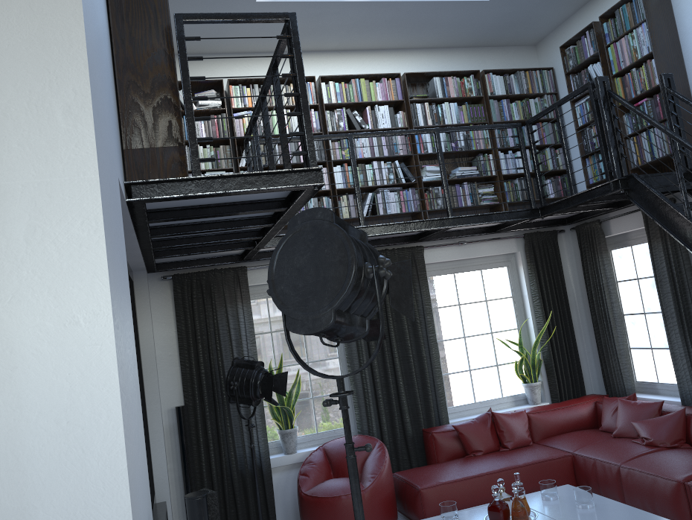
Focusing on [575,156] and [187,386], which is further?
[575,156]

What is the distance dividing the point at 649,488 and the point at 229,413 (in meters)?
3.47

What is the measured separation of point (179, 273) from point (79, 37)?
15.2 feet

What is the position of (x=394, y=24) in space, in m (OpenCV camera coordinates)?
(0.48, -2.31, 6.40)

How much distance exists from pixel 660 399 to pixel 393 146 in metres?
3.48

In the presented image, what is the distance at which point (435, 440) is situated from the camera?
6181 millimetres

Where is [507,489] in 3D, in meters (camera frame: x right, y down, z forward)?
(1.34, 1.90, 5.54)

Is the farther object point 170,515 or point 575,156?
point 575,156

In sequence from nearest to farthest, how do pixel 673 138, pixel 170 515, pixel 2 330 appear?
pixel 2 330
pixel 673 138
pixel 170 515

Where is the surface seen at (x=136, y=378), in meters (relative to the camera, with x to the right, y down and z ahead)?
(-0.74, 0.42, 2.36)

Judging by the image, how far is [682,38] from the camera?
543cm

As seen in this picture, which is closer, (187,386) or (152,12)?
(152,12)

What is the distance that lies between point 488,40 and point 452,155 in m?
1.40

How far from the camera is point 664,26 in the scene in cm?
543

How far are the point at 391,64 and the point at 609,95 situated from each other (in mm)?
2559

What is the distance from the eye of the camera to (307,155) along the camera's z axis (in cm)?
330

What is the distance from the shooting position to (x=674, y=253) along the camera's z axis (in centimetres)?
569

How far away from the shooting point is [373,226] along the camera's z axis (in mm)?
5695

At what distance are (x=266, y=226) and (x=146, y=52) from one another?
152 cm

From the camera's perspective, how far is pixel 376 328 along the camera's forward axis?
7.15 ft

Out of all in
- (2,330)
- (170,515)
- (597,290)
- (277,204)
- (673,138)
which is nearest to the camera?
(2,330)

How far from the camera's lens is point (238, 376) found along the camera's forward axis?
5.39m

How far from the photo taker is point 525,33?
23.2ft
